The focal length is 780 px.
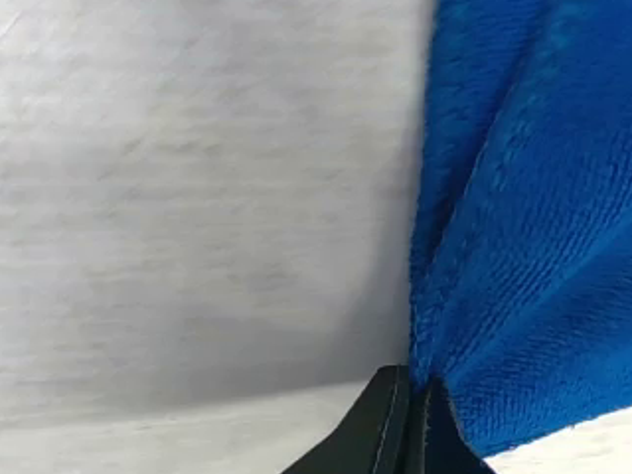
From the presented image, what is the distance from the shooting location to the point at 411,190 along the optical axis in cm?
12.8

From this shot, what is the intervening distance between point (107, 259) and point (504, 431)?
0.092 m

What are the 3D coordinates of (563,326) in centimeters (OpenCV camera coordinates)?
(5.0, 1.8, 15.0)

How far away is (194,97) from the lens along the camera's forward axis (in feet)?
0.368

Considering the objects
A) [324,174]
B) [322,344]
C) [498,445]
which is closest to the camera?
[324,174]

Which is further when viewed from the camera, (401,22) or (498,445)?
(498,445)

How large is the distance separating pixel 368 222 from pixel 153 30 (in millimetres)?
45

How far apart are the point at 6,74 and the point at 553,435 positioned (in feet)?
0.454

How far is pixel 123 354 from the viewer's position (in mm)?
137

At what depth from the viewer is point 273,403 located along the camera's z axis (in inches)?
5.98

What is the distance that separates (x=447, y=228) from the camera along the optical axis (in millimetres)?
132

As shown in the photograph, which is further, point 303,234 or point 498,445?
point 498,445

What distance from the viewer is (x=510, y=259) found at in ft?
0.448

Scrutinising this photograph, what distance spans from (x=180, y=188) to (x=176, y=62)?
20 mm

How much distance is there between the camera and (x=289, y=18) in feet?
0.353

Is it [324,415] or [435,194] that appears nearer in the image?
[435,194]

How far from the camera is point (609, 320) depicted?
0.150 m

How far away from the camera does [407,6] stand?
4.31 inches

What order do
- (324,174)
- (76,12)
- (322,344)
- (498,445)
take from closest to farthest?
(76,12)
(324,174)
(322,344)
(498,445)

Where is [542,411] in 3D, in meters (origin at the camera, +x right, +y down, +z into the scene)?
(0.049, 0.038, 0.163)

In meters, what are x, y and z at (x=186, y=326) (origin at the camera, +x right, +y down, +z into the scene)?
(-0.022, 0.016, 0.136)

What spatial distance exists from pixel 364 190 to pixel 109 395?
0.193ft
